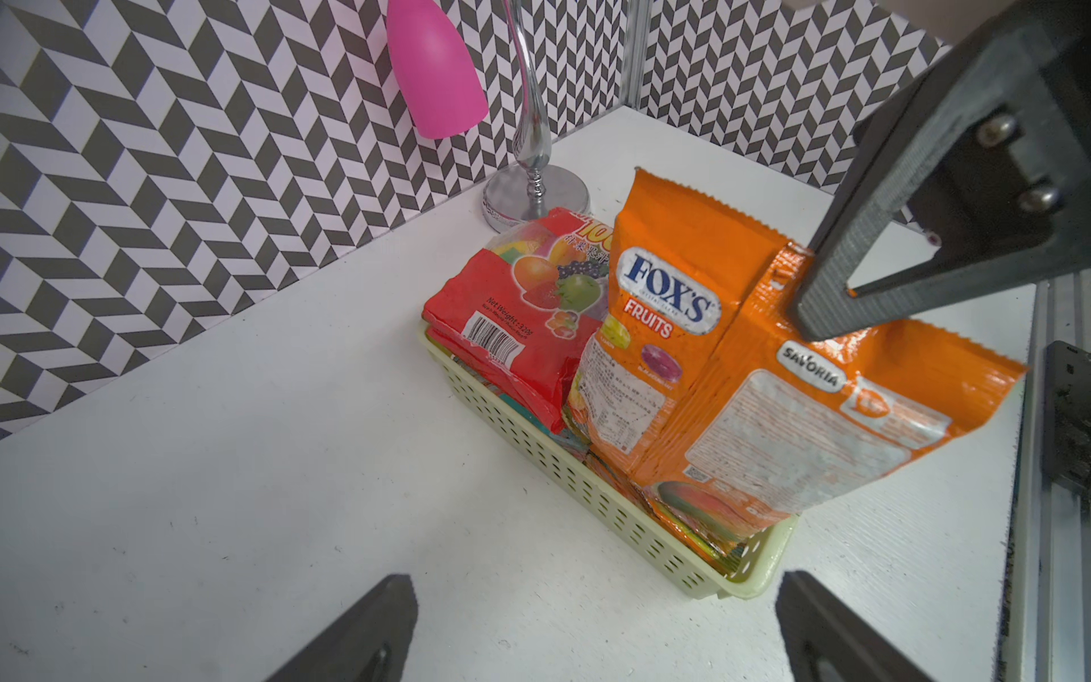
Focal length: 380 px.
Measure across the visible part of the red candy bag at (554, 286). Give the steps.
True span ≈ 15.9 cm
Edges: (485, 377), (603, 224)
Span in the image = √((603 − 485)² + (377 − 224)²) = 193 px
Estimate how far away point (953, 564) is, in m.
0.302
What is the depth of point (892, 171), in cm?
10.6
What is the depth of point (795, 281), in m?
0.125
